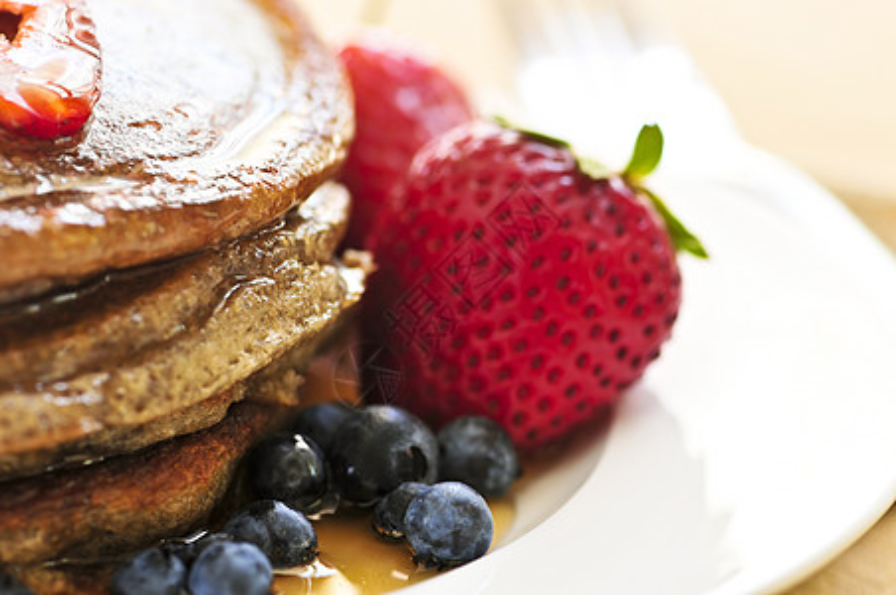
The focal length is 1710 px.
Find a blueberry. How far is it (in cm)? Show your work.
Location: (381, 453)
Edges: (334, 473), (433, 435)
Size in the image = √((433 - 334)² + (473 - 435)²) = 106 px
Actual size ≈ 1.2 cm
Depth = focal length × actual size / size in the image = 1710 × 1.2 / 106 = 19.4 cm
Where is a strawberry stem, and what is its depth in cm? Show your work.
Location: (631, 175)
Edges: (496, 116), (708, 254)
Size in the image = √((708 - 496)² + (254 - 116)²) = 253 px
Actual size ≈ 3.1 cm
Depth = focal length × actual size / size in the image = 1710 × 3.1 / 253 = 21.0 cm
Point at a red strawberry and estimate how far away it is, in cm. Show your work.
Location: (522, 282)
Edges: (383, 397), (661, 147)
Size in the image = √((661 - 383)² + (397 - 147)²) = 374 px
Actual size ≈ 4.6 cm
Depth = focal length × actual size / size in the image = 1710 × 4.6 / 374 = 21.0 cm
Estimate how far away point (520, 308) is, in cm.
20.6
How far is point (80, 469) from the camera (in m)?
0.175
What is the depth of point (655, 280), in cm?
21.0
